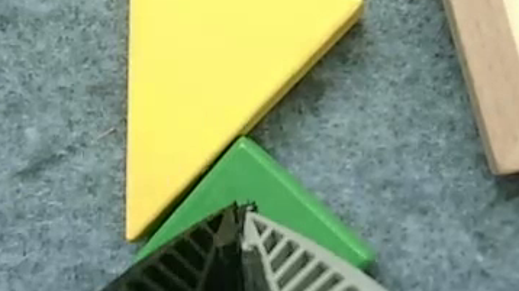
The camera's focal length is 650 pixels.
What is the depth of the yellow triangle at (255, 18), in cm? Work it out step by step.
Real size ≈ 4.9 cm
Edges: (129, 17), (353, 20)
Size in the image = √((353 − 129)² + (20 − 17)²) = 224 px
Distance from the camera = focal length × real size ÷ size in the image = 650 × 4.9 ÷ 224 = 14.2 cm
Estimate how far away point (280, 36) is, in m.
0.134
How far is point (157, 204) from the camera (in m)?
0.140
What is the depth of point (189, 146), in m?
0.138
